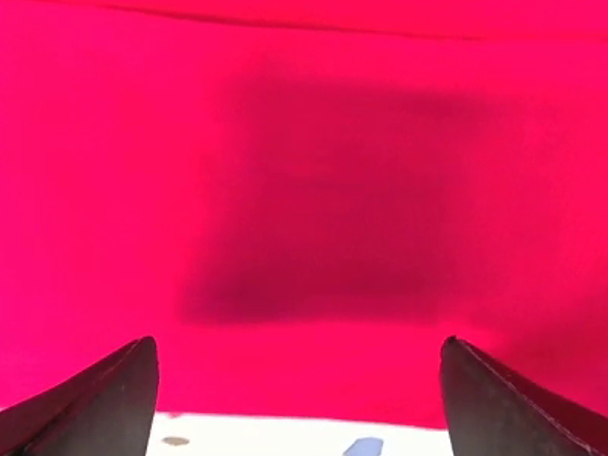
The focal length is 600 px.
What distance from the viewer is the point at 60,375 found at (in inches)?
6.56

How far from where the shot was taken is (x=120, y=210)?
140 millimetres

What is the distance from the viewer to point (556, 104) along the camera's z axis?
12.8 cm

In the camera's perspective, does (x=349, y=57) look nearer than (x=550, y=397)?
No

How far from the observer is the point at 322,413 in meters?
0.17

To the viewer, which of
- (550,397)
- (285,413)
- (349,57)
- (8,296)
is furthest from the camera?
(285,413)

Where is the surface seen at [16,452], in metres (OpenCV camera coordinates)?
(-0.038, 0.030, 0.077)

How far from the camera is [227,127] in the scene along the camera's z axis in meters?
0.13

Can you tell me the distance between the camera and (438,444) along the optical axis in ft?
0.61

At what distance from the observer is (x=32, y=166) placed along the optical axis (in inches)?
5.30

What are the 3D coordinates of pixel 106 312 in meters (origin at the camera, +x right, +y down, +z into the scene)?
(-0.052, 0.022, 0.156)

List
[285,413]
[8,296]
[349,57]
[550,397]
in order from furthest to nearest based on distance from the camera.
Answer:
[285,413] > [8,296] > [349,57] > [550,397]

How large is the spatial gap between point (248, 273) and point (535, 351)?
0.260ft

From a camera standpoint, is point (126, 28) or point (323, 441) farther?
point (323, 441)

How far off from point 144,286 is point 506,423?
93 mm

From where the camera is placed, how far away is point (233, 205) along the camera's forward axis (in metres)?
0.14

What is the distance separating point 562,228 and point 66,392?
113 mm

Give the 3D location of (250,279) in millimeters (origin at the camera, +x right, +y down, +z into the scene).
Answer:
(-13, 13, 150)

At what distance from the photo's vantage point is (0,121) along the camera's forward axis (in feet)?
0.42

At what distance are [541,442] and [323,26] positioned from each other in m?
0.09

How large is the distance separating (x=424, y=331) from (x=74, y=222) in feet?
0.30

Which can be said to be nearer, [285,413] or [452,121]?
[452,121]

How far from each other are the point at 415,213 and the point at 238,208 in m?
0.04
